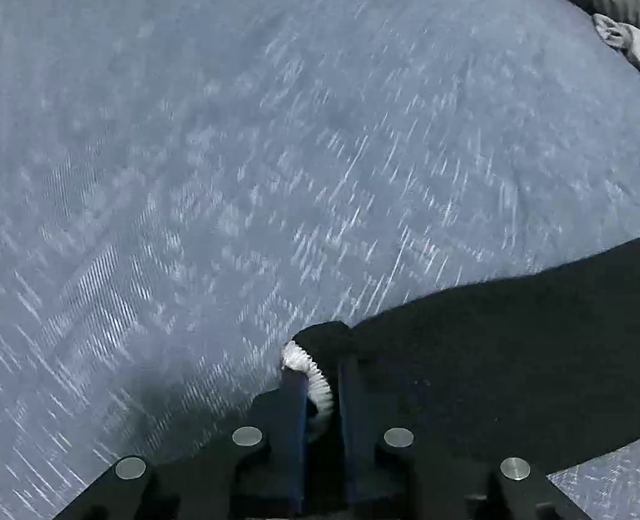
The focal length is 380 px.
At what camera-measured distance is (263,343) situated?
0.126 m

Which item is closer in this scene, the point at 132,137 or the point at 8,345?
the point at 8,345

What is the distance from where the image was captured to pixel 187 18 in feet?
0.683

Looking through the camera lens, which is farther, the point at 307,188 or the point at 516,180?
the point at 516,180

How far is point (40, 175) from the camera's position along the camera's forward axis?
0.449 feet

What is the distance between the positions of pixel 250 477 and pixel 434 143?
17.7 cm

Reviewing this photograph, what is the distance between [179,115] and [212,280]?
0.090m

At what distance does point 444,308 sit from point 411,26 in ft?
0.762

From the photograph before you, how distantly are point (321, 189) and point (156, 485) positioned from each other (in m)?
0.129

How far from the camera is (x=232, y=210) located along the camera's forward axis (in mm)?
149

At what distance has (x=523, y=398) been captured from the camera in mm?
123

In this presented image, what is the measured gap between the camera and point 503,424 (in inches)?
4.66

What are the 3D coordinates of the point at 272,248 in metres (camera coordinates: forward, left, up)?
(0.144, 0.018, 0.004)

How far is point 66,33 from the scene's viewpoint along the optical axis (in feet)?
0.615

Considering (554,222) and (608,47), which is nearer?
(554,222)

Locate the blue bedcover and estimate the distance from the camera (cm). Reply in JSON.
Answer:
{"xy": [195, 150], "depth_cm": 15.9}

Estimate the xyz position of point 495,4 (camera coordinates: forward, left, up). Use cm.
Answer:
(32.9, -20.1, 29.5)

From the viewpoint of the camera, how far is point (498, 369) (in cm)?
12.7
